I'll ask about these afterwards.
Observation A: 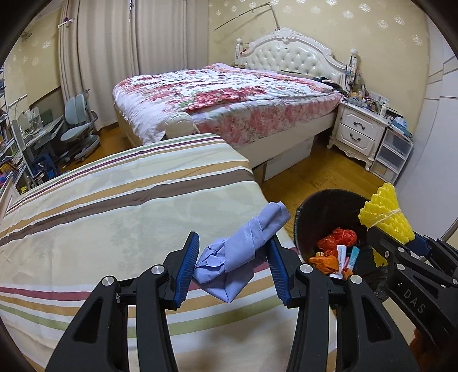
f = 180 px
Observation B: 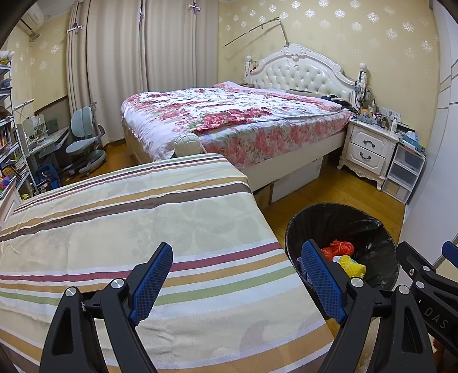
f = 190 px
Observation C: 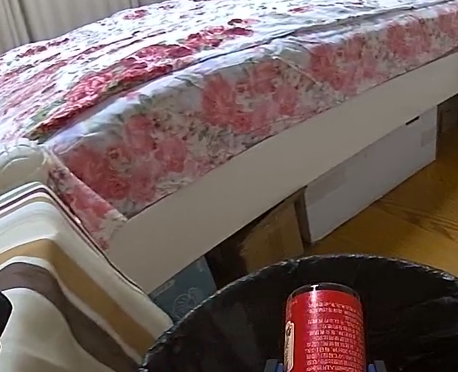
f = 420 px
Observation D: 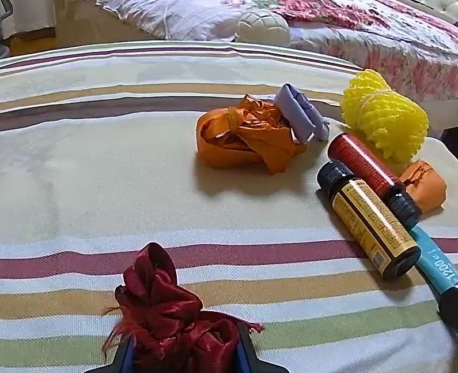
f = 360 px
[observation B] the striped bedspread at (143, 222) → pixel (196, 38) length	3.23 m.
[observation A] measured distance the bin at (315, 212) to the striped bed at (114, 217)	0.37 m.
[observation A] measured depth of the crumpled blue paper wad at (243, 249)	0.10 m.
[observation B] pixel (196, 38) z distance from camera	2.29 m.
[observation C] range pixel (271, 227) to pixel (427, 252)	0.43 m.
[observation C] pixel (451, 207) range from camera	1.15 m.
